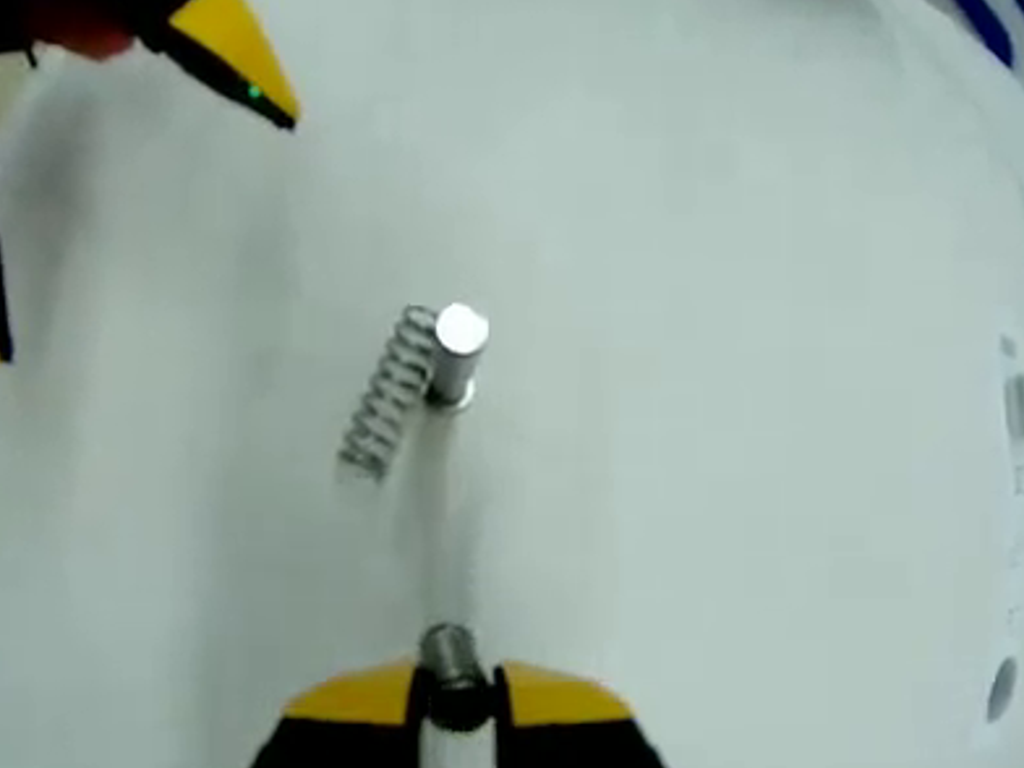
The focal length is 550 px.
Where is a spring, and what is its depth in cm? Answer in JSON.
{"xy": [403, 374], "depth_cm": 17.3}
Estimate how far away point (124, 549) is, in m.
0.15
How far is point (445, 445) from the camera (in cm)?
17.1
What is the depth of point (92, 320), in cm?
16.8
